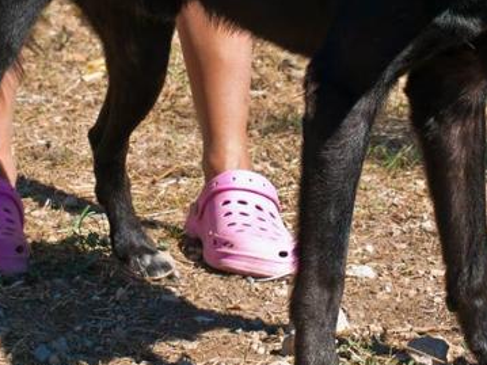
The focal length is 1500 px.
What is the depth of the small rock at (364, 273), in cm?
365.4
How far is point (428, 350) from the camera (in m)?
3.255
